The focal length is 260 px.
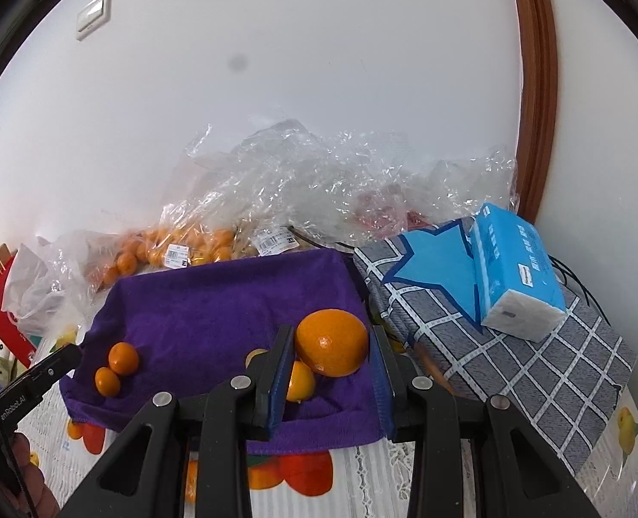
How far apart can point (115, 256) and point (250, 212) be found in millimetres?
259

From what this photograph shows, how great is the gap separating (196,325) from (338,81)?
39.3 centimetres

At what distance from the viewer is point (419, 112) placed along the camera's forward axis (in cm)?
36.3

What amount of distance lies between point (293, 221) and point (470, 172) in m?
0.319

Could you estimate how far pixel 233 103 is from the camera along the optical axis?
343 millimetres

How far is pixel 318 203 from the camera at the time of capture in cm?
37.8

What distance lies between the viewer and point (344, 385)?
8.26 inches

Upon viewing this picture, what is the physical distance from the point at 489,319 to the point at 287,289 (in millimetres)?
226

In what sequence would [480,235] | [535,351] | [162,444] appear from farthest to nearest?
1. [480,235]
2. [535,351]
3. [162,444]

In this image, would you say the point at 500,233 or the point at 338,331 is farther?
the point at 500,233

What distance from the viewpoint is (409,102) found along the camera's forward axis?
13.97 inches

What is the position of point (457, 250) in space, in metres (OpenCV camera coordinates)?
(0.168, -0.011, 0.291)

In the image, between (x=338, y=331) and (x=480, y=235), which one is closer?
(x=338, y=331)

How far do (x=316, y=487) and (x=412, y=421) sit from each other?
155 mm

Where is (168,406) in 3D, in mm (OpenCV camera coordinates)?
(-47, 44, 61)

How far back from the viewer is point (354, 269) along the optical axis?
316mm

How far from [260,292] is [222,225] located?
140 mm

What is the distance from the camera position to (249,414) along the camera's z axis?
69 mm

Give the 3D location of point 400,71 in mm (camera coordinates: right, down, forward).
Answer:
(123, -298, 324)

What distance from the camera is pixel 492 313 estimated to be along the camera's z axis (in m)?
0.200

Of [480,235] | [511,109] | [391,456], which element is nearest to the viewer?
[391,456]

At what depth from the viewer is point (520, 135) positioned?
1.203 feet
